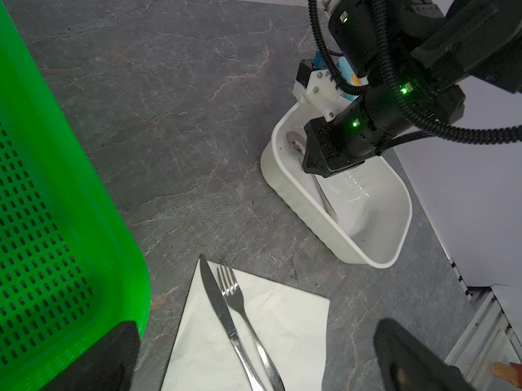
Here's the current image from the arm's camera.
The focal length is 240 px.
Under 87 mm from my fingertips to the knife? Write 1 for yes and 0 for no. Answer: 0
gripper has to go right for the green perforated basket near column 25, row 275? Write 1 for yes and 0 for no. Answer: 0
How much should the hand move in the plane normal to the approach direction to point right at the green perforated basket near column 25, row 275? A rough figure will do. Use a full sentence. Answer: The in-plane displacement from the gripper axis to the green perforated basket near column 25, row 275 amounts to 208 mm left and 73 mm down.
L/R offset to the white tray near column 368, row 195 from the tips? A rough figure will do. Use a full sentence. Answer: Lining my fingers up with the white tray takes a sideways move of 214 mm right.
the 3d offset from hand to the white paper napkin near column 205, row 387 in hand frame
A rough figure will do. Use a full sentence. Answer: My fingers reach the white paper napkin once I move 47 mm left, 200 mm down and 86 mm forward.
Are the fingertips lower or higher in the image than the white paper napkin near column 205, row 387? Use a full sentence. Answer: The fingertips are higher in the image.
